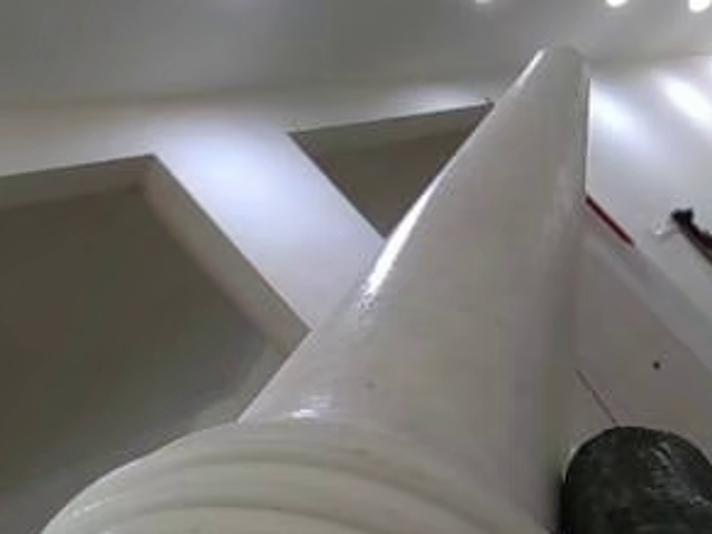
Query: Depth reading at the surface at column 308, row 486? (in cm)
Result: 7.1 centimeters
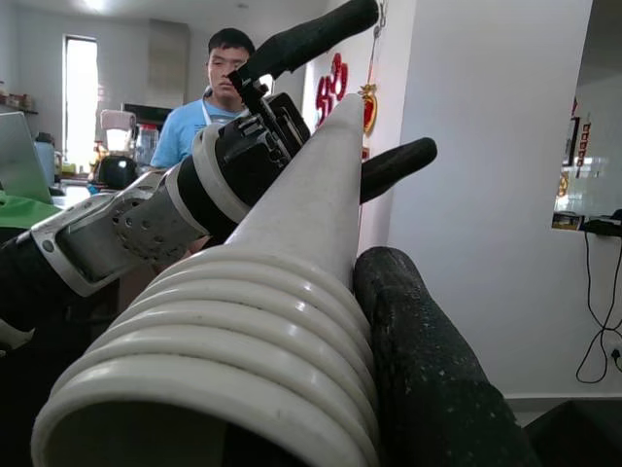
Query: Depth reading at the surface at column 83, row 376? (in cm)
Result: 6.2 centimeters
